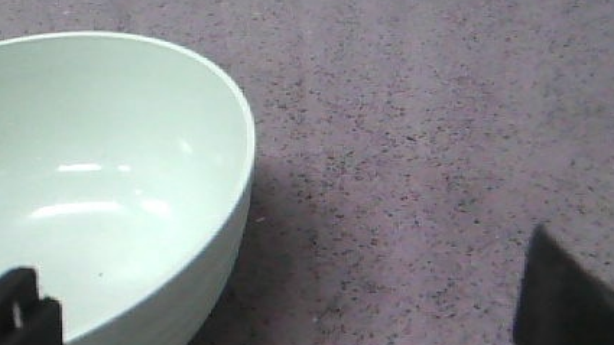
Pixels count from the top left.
Which side would I find the bowl at [87, 159] on relative to my fingers, left or right?
A. left
B. right
Answer: A. left
After a 100 mm push forward along its pointing axis, is the end effector still shy of the bowl at [87, 159]?
A. No
B. Yes
Answer: B. Yes
